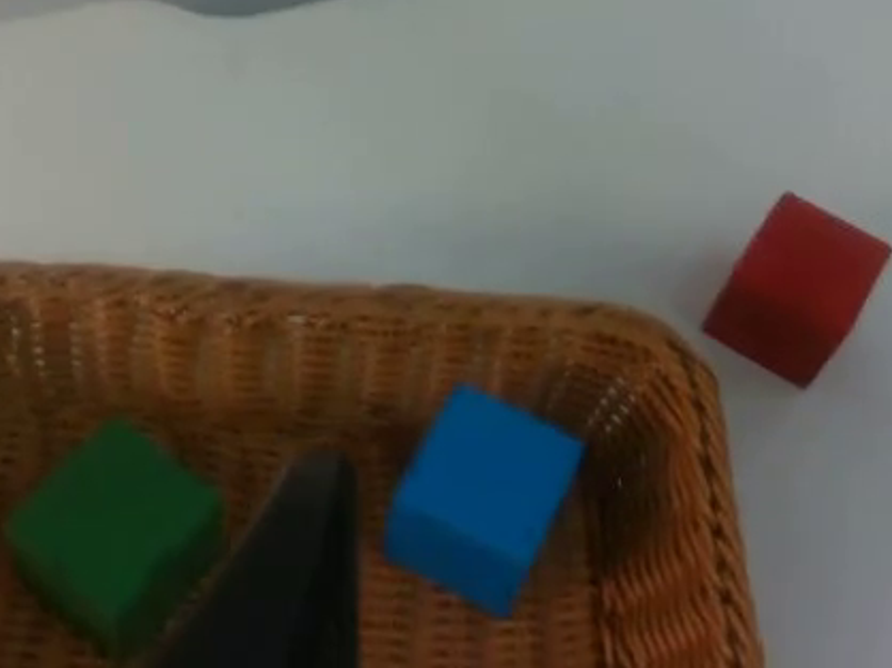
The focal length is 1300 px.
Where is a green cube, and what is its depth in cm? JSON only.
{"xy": [112, 532], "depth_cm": 40.4}
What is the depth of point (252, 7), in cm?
68.1
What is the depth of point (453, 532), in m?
0.42
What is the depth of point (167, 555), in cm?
40.3
